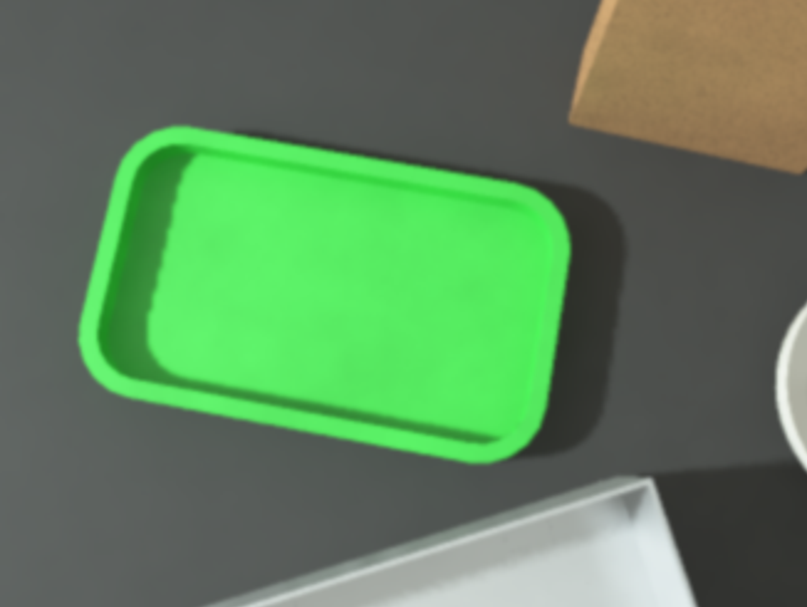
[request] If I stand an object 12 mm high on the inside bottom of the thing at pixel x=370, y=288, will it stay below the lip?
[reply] yes
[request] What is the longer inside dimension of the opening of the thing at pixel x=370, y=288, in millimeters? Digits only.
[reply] 191
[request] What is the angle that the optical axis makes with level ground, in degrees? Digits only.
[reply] 82
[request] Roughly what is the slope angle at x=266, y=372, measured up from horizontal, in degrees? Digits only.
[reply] 0
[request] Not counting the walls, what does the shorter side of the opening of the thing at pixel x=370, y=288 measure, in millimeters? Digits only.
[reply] 108
